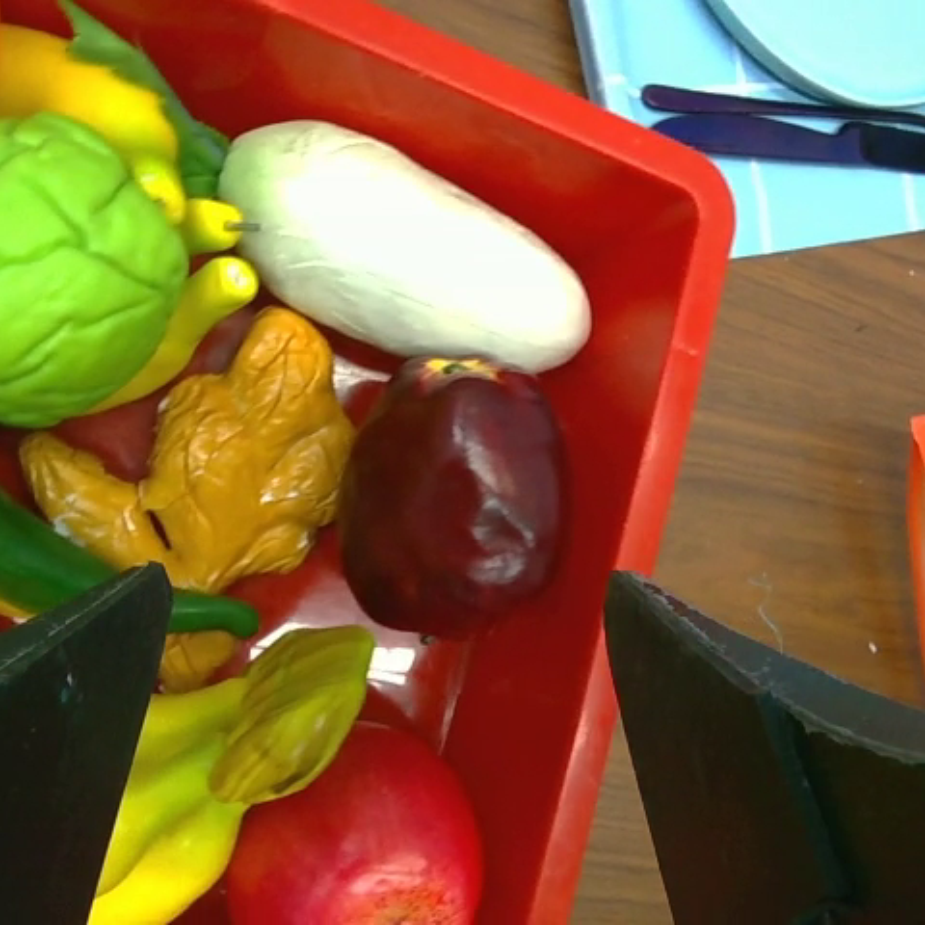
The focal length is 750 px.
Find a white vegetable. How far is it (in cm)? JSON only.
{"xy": [370, 245], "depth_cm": 21.7}
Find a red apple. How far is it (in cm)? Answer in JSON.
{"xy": [376, 846], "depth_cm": 20.6}
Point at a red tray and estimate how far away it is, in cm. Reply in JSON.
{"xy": [517, 708], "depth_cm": 24.4}
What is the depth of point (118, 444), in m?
0.24
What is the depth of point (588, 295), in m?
0.27
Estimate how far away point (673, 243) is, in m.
0.23
